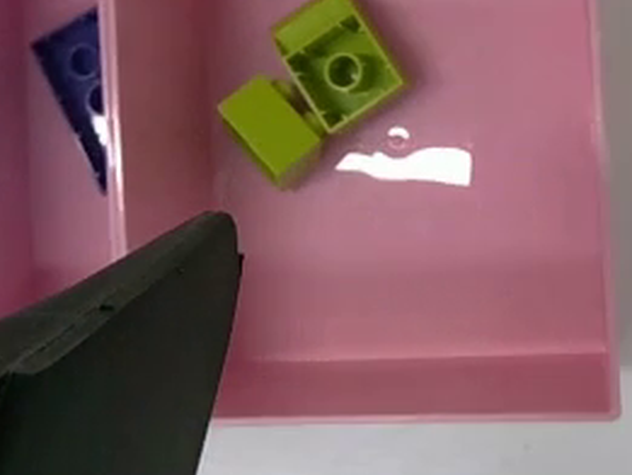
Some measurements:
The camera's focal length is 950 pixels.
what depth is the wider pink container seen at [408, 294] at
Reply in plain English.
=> That's 0.352 meters.
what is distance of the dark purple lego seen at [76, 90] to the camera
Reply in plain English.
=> I'd estimate 0.368 meters.
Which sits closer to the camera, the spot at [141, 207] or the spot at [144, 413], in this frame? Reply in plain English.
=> The spot at [144, 413] is the nearer one.
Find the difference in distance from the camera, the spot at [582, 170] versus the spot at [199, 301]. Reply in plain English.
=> 0.190 meters.
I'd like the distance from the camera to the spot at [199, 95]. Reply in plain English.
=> 0.354 meters from the camera.
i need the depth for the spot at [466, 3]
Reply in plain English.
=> Roughly 0.333 meters.
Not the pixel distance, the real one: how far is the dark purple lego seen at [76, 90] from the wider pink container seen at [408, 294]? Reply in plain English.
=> Roughly 0.144 meters.
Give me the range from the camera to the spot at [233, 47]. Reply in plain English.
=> Around 0.359 meters.
